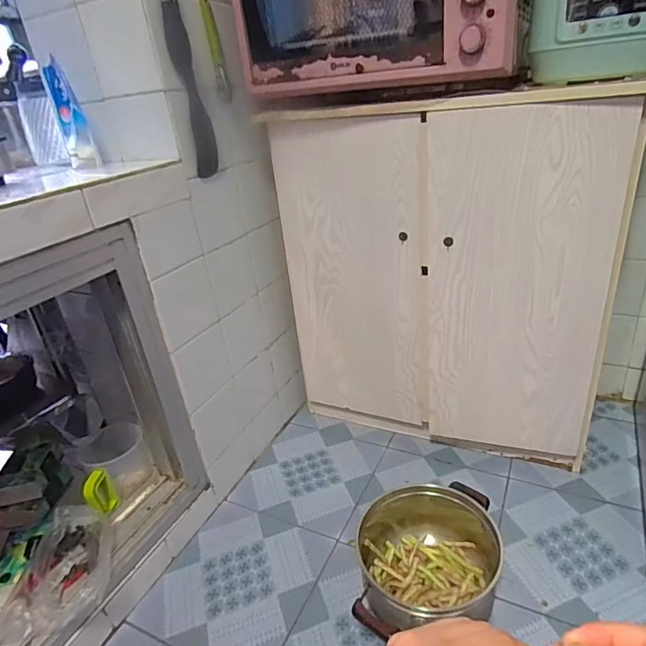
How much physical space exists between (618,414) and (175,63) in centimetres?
129.3

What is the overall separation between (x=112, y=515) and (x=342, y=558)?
47.1 cm

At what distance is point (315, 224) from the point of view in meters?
1.034

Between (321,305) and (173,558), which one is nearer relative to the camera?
(173,558)

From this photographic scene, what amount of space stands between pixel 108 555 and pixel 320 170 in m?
0.839

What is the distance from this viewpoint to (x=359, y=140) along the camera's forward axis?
909mm

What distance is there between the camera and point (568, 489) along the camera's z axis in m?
0.997

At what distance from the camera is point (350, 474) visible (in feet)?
3.647

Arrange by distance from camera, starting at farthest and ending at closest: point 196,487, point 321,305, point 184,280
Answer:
point 321,305
point 196,487
point 184,280

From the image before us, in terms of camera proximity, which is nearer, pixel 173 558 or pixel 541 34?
pixel 541 34

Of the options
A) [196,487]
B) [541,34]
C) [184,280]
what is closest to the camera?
[541,34]

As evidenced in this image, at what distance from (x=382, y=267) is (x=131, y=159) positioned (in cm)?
55.6

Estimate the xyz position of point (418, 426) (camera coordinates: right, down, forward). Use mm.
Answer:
(243, 263, 1166)

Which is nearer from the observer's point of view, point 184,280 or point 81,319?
point 184,280

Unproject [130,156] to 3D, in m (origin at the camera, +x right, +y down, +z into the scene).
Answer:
(-0.382, -0.330, 0.931)

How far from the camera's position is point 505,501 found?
3.260 ft

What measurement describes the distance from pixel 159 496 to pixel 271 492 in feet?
0.819

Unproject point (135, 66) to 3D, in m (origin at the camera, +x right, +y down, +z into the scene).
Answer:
(-0.350, -0.479, 0.875)

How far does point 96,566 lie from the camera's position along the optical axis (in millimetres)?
824

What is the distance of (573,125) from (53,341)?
44.00 inches

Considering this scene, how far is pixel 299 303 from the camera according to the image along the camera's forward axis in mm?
1163

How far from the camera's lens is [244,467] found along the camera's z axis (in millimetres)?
1142

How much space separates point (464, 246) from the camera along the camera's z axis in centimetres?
88.7
